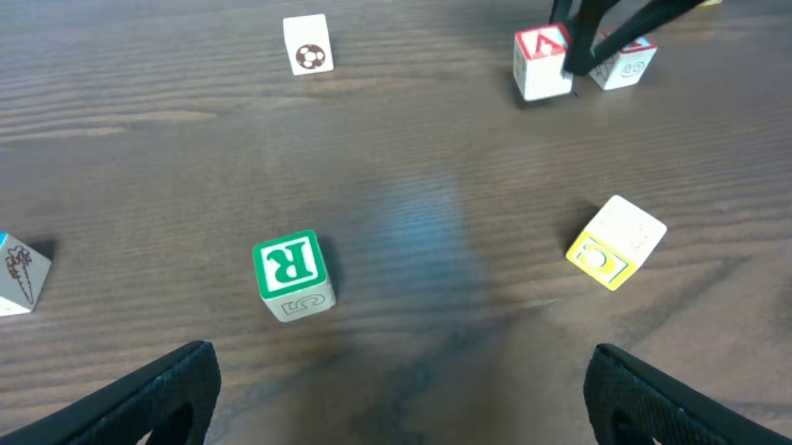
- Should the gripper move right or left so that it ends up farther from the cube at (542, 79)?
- left
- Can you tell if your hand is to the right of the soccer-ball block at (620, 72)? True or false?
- false
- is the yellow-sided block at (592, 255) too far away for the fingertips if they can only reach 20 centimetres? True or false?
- false
